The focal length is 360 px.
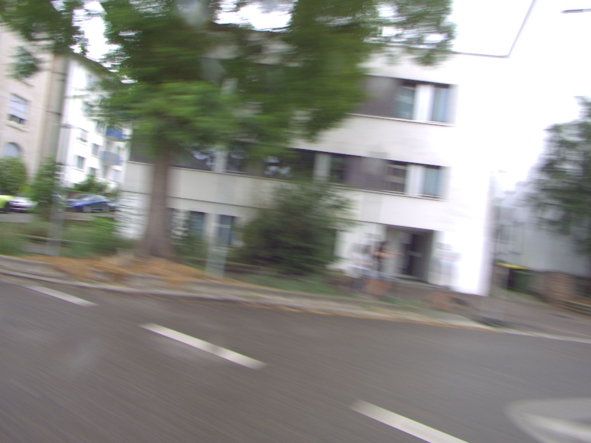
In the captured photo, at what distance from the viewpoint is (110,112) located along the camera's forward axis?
25.7 feet

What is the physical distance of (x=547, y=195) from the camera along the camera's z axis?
665 inches

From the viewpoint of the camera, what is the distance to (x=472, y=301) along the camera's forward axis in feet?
45.2

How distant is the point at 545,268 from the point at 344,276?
39.3ft

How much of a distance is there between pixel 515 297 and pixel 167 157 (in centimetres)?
1722

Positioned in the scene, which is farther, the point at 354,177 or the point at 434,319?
the point at 354,177

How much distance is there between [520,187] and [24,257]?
83.7 ft

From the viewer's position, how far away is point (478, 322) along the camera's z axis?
8.77 m

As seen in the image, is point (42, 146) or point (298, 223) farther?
point (42, 146)

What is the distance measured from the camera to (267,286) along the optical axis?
8.90m

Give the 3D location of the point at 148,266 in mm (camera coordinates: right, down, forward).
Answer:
(-3023, 895, 7409)

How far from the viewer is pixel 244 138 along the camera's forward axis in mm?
7592

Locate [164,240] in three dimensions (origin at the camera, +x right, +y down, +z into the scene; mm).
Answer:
(-2876, 393, 7935)

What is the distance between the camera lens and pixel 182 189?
625 inches

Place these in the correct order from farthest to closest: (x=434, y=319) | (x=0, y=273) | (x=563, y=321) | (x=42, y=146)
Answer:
(x=42, y=146)
(x=563, y=321)
(x=434, y=319)
(x=0, y=273)

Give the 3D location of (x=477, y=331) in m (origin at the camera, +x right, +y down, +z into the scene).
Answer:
(4.11, 2.39, 8.27)

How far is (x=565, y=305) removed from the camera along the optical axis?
15.1 metres

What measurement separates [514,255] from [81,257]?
23.6 metres

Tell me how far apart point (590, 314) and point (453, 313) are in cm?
821

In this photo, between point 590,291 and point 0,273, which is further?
point 590,291

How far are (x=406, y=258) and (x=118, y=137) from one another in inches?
773

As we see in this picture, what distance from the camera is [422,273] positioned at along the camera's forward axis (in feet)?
58.5

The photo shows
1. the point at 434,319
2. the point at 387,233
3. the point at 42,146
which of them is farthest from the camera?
the point at 42,146
